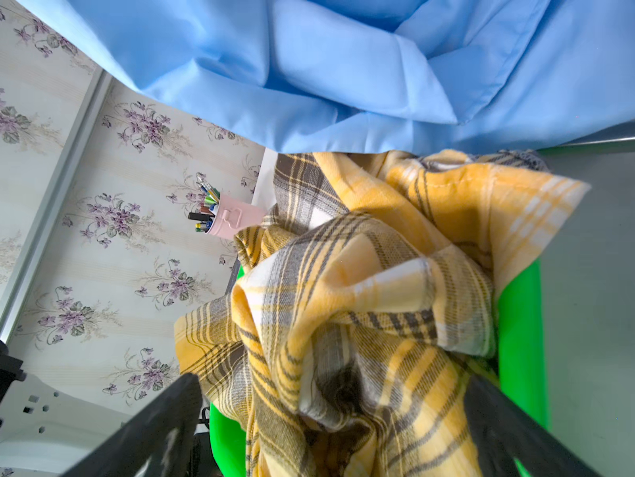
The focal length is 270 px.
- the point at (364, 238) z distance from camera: 13.3 centimeters
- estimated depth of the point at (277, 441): 15.2 centimeters
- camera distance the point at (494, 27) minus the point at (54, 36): -42.3 centimeters
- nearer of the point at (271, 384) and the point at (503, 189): The point at (503, 189)
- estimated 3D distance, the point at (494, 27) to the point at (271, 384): 26.3 centimeters
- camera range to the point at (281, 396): 13.3 centimeters
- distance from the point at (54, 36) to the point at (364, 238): 85.9 centimeters
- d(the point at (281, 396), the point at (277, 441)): 3.8 centimeters
